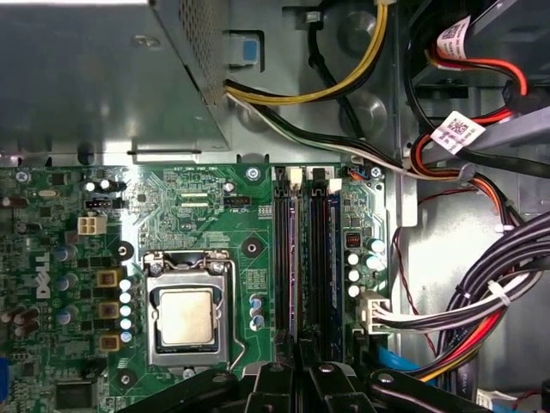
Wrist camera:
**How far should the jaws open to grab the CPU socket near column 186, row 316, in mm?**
45 millimetres

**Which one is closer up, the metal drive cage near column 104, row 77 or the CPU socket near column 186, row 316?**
the metal drive cage

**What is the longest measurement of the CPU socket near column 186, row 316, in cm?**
6.6 centimetres

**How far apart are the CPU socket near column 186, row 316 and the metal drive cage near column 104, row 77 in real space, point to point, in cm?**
14.0 centimetres

